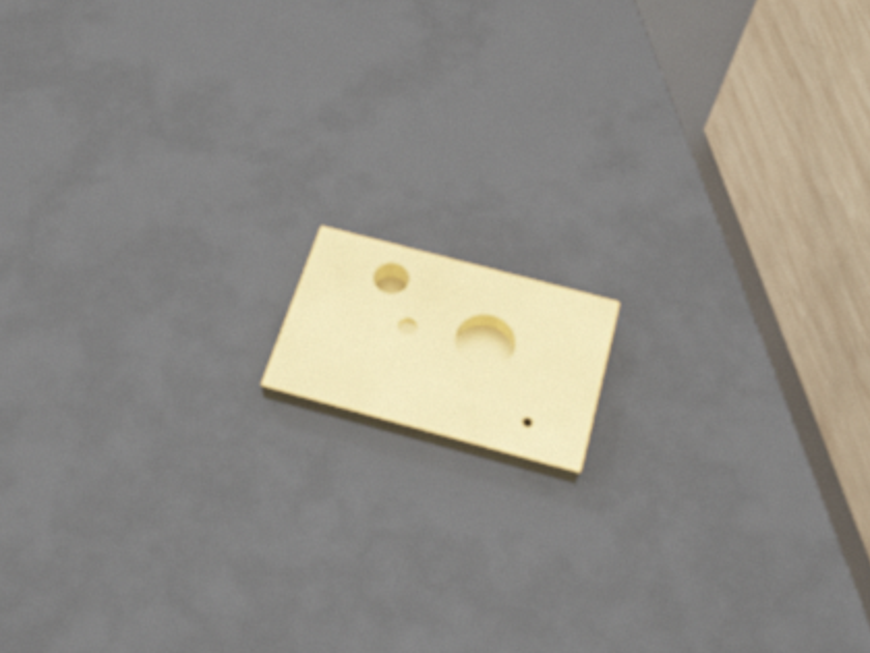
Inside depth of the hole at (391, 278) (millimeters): 14
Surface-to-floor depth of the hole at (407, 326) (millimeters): 4
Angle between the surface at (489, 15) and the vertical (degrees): 90
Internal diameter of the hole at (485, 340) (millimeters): 30
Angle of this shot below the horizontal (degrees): 61
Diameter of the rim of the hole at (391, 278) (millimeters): 19
